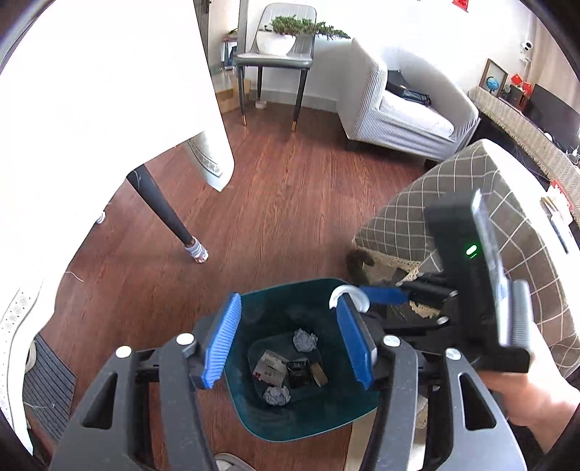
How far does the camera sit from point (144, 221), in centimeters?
Around 71.1 centimeters
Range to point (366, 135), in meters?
Around 0.965 meters
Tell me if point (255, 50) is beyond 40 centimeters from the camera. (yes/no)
Yes
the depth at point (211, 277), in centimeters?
Around 62.3 centimeters
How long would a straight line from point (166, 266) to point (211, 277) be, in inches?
Around 6.2 inches
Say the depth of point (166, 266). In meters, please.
Around 0.624 meters
